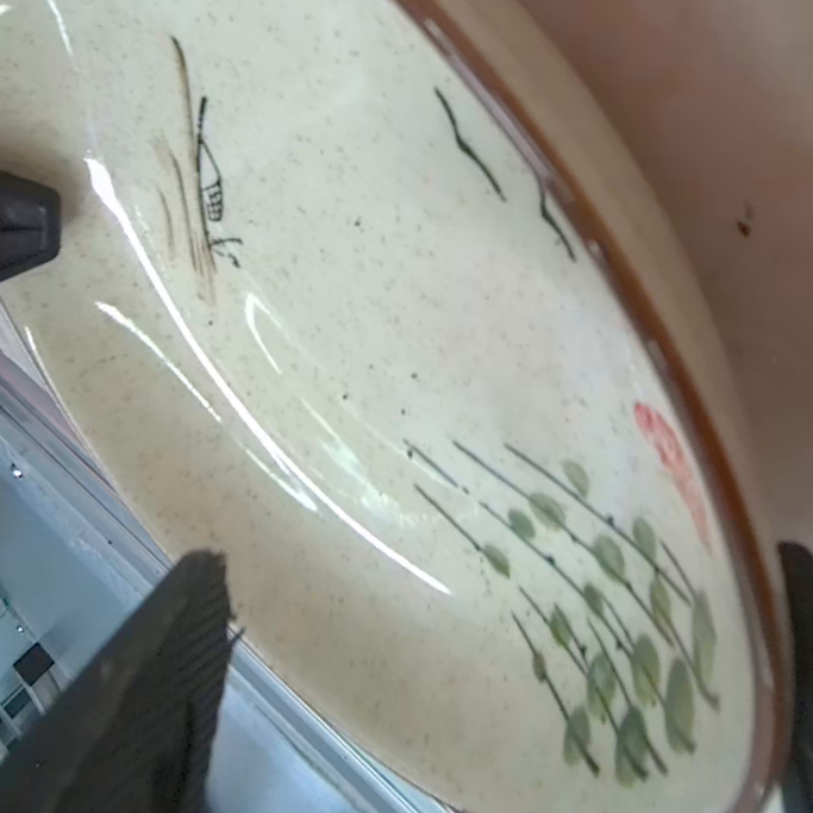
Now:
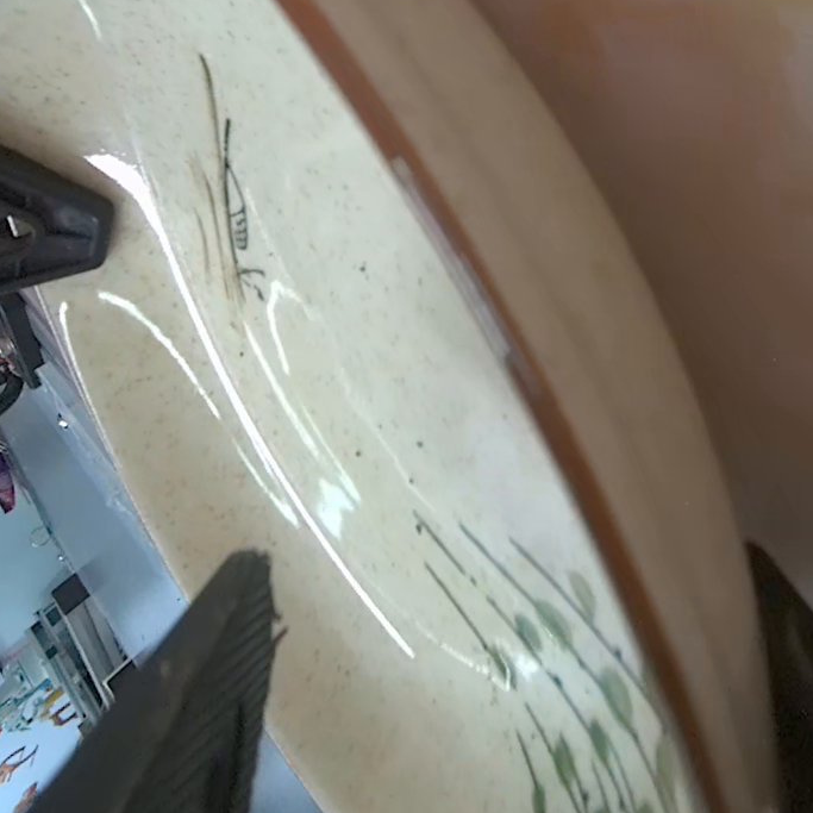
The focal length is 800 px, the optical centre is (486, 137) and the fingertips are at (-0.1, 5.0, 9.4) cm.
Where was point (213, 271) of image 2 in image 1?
[178, 246]
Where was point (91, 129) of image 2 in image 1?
[42, 118]
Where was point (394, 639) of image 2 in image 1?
[388, 557]
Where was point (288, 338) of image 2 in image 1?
[269, 299]
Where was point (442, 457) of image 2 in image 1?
[436, 384]
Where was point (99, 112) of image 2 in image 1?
[51, 100]
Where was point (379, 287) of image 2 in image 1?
[374, 238]
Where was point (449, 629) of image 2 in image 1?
[440, 539]
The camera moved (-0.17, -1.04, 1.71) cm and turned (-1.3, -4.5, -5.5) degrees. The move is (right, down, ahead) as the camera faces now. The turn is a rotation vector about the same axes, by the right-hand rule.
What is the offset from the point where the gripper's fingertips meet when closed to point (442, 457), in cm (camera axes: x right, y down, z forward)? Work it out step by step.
In image 1: (436, 384)
Lens distortion: small
Corrected for the turn = (436, 384) rotated by (1.3, 4.5, 5.5) degrees = (477, 361)
Shift in y = 361 − 457 = -96 px
Pixels from centre = 361 − 137 = 224 px
Depth = (focal length × move down − pixels from centre × move ahead) ÷ shift = (800 × (-1.04) − 224 × 1.71) ÷ (-96) = (-832 − 383.04) ÷ (-96) = -1215.04 ÷ (-96) = 12.7 cm
Right of the camera ≈ -0.7 cm
Down from the camera ≈ 4.8 cm
Offset = (right, down, depth) − fingertips = (-0.7, 4.8, 12.7) − (-0.1, 5.0, 9.4) = (-0.6, -0.2, 3.3) cm
Between the fingers? no
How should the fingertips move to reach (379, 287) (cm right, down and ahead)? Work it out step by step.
In image 1: (374, 238)
Lens distortion: small
Corrected for the turn = (374, 238) rotated by (1.3, 4.5, 5.5) degrees = (429, 211)
Shift in y = 211 − 287 = -76 px
Pixels from centre = 211 − 137 = 74 px
Depth = (focal length × move down − pixels from centre × move ahead) ÷ shift = (800 × (-1.04) − 74 × 1.71) ÷ (-76) = (-832 − 126.54) ÷ (-76) = -958.54 ÷ (-76) = 12.6 cm
Right of the camera ≈ -1.7 cm
Down from the camera ≈ 2.2 cm
Offset = (right, down, depth) − fingertips = (-1.7, 2.2, 12.6) − (-0.1, 5.0, 9.4) = (-1.6, -2.8, 3.2) cm
Between the fingers? no
